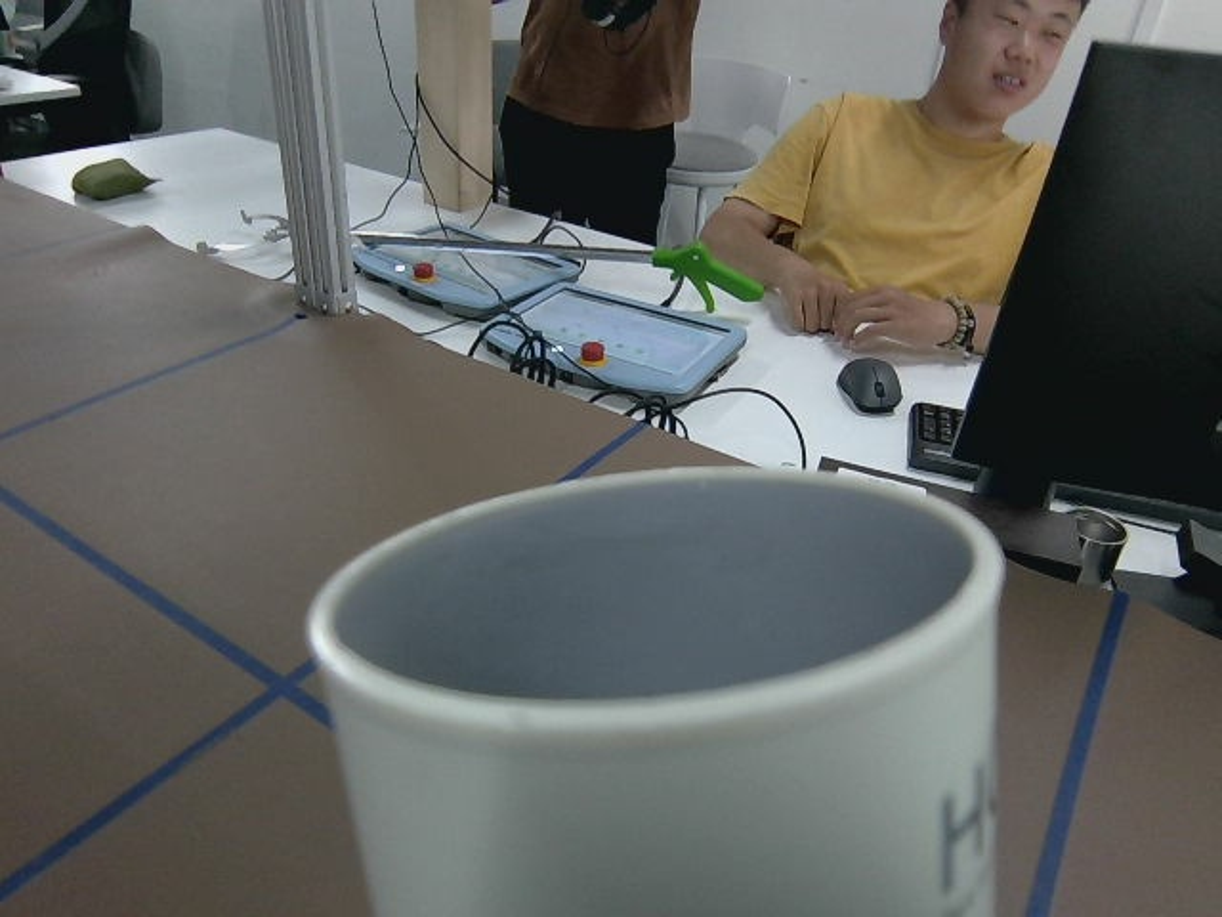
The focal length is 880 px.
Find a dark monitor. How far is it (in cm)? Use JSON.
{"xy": [1127, 285], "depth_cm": 61.5}
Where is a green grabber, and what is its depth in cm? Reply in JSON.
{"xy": [699, 270], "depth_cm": 123.5}
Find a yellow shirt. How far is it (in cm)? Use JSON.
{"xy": [898, 193], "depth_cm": 138.4}
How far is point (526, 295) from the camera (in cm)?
124.3
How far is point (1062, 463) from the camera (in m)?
0.700
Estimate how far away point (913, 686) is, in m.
0.088
